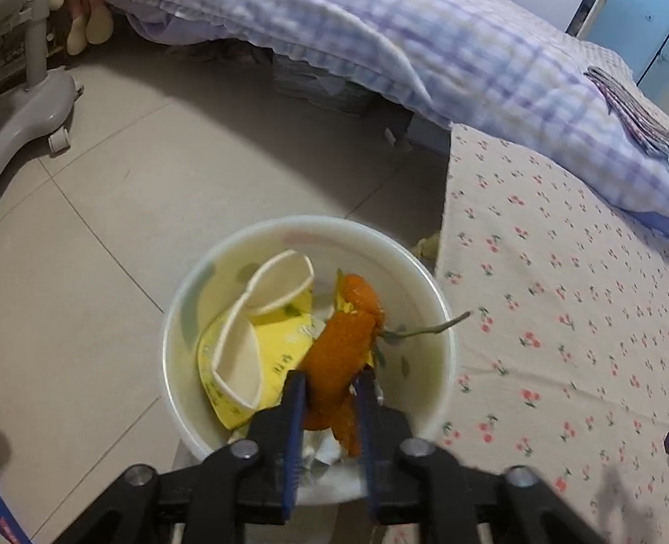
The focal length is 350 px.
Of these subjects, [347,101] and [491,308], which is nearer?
[491,308]

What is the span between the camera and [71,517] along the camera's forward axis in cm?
29.2

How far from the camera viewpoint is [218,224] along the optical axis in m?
0.61

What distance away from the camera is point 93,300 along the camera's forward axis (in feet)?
1.57

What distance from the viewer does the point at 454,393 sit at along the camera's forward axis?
200mm

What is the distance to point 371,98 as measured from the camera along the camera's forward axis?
86.2 centimetres

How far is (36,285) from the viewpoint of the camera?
46.1cm

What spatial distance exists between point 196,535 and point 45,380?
0.56m

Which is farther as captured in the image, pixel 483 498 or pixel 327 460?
pixel 327 460

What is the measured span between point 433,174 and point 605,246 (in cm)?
55.4

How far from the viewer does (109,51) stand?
0.94m

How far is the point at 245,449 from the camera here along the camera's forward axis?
0.237 ft

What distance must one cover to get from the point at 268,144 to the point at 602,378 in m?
0.76

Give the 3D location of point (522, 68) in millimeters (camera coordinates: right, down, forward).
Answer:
(276, -309, 396)

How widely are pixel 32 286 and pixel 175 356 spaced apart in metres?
0.53

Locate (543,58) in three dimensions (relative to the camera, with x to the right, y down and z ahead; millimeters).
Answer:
(317, -333, 385)

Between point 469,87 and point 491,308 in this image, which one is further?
point 469,87

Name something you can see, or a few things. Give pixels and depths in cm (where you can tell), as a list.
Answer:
- blue strip [0, 510]
- white trash bin [434, 302]: 21.9 cm
- orange peel [339, 352]: 11.5 cm
- checked purple quilt [401, 26]: 44.5 cm
